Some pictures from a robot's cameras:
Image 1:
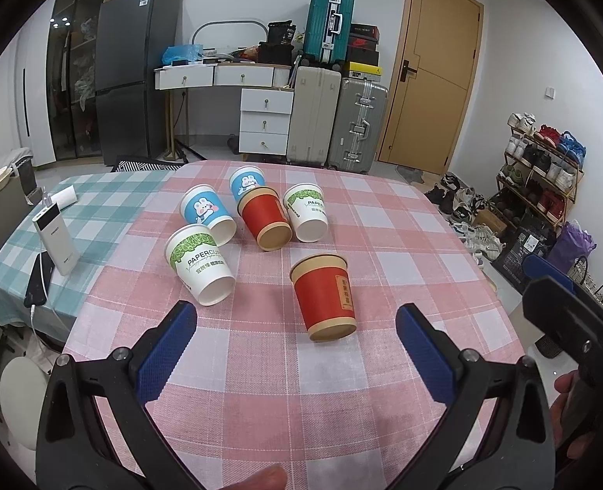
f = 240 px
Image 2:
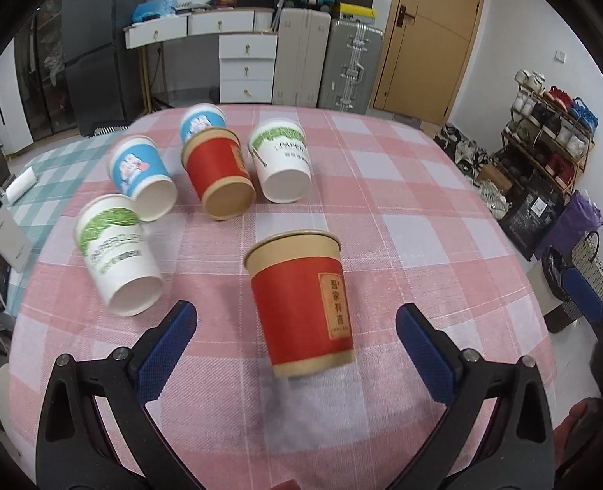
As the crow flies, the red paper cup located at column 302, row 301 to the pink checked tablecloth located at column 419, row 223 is 22cm.
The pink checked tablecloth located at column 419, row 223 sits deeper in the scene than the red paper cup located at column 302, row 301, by 15cm.
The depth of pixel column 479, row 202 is 35cm.
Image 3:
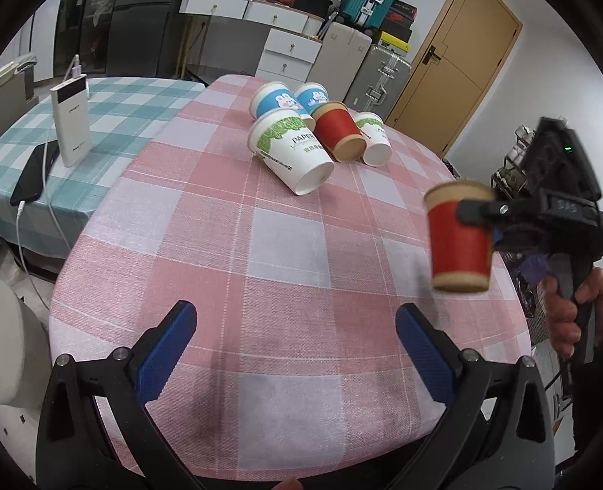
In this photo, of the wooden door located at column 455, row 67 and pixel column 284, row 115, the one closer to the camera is pixel column 284, row 115.
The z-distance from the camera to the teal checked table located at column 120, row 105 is 39cm.
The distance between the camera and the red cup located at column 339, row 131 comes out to 32cm.
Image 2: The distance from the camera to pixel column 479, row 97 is 159cm.
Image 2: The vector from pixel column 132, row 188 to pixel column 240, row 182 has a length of 11cm.
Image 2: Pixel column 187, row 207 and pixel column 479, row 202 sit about 47cm from each other.
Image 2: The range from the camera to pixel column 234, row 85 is 124cm.
